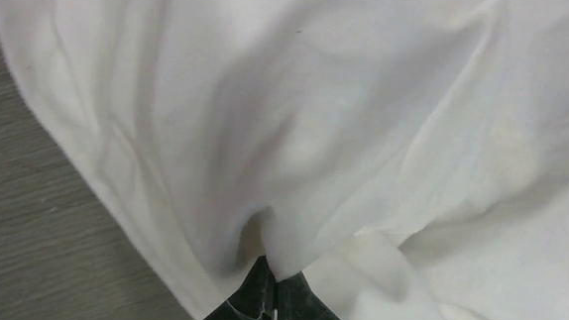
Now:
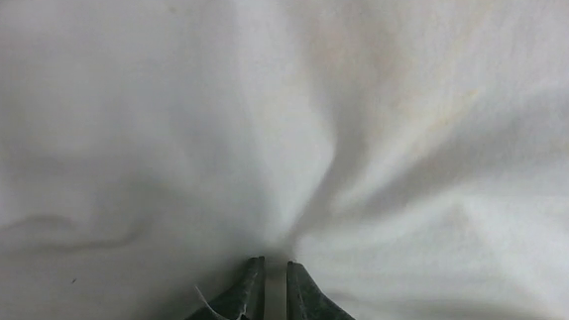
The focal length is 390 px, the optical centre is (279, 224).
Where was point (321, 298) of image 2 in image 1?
on the gripper
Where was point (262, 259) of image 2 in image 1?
moved
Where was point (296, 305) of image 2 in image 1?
on the gripper
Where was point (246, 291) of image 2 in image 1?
on the gripper
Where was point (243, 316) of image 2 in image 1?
on the gripper
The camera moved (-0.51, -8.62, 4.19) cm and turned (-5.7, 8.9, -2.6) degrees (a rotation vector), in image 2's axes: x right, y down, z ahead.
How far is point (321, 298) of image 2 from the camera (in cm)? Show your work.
Match in image 1: it moves with the camera, so can't triangulate
Depth: about 10.2 cm
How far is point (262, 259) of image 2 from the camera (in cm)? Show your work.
Match in image 1: it moved, so can't triangulate
Depth: about 14.5 cm
